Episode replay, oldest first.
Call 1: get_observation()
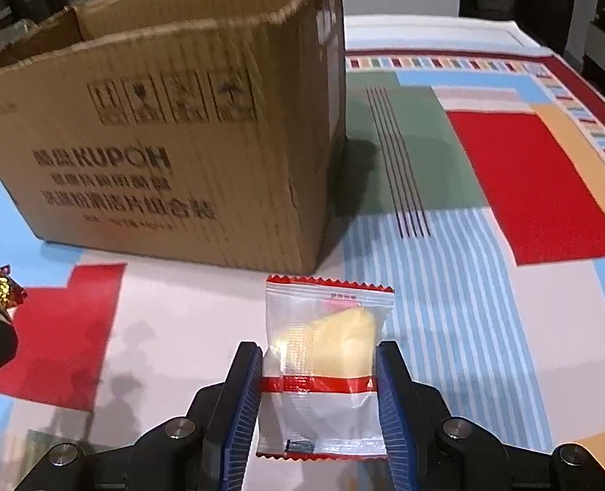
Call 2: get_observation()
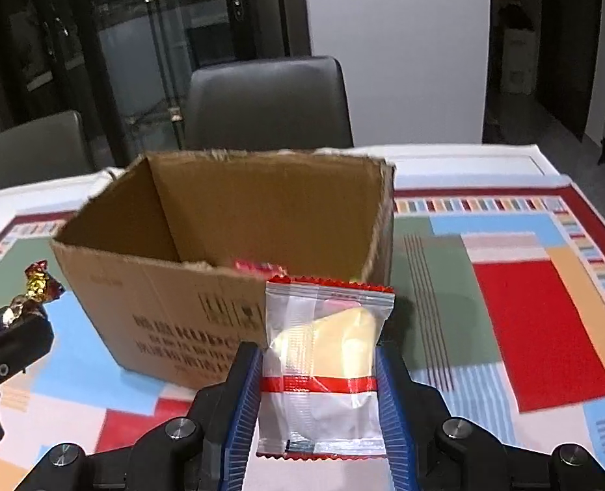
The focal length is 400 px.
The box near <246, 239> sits 39.0 cm from the camera.
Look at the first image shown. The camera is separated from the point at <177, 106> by 15.6 cm.
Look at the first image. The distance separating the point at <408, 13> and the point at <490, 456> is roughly 138.3 cm.
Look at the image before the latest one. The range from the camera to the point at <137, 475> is 6.0 cm.
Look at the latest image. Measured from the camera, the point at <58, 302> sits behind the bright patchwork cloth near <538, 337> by 11.2 cm.
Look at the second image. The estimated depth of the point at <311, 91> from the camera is 83.9 cm.
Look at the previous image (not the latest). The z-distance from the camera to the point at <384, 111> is 35.3 cm.
